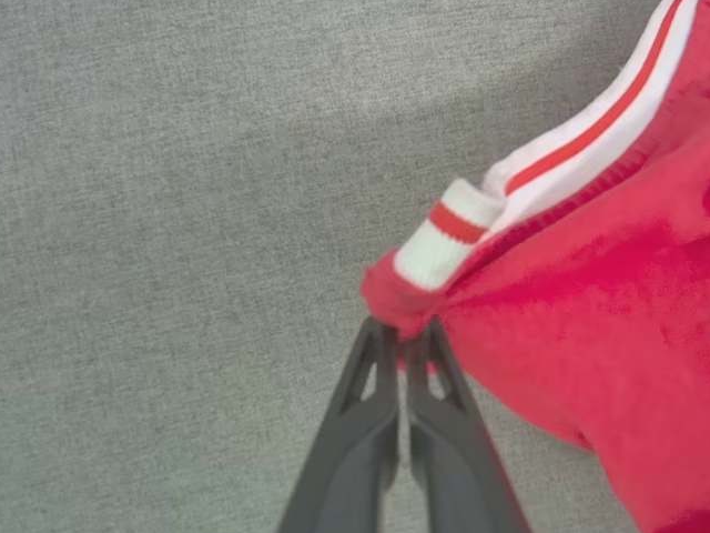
the spot at pixel (140, 301) distance from lens	7.6 inches.
straight-line distance the spot at pixel (617, 303) to the spot at pixel (557, 343)	0.9 inches.
camera-nearest of the spot at pixel (100, 492) and the spot at pixel (706, 515)	The spot at pixel (706, 515).
the spot at pixel (22, 168) camera range	7.7 inches.
distance from camera to the spot at pixel (557, 343)	6.0 inches.
depth of the spot at pixel (617, 303)	6.2 inches.
depth to the spot at pixel (227, 50)	7.7 inches.
